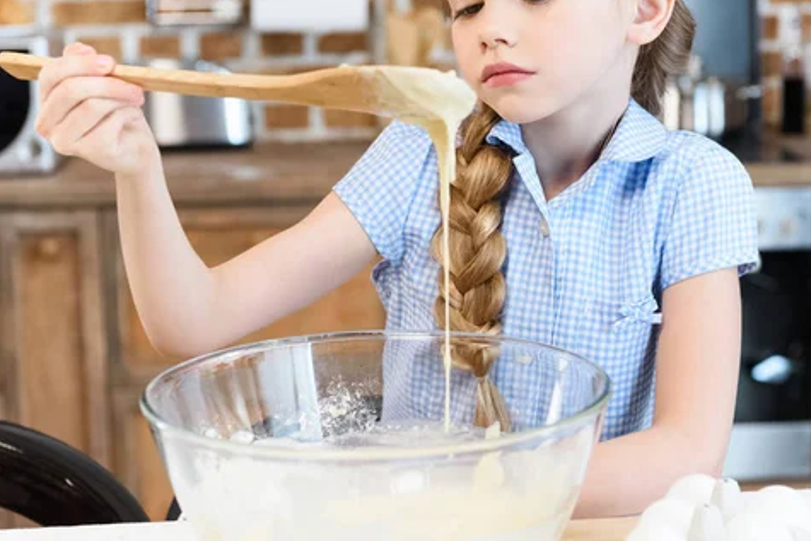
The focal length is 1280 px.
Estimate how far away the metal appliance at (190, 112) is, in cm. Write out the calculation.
Edges: (145, 105), (251, 105)
Real span ~ 23.8 cm
Span in the image = 251 - 145 = 106 px
Depth = focal length * real span / span in the image = 1280 * 23.8 / 106 = 287.4 cm
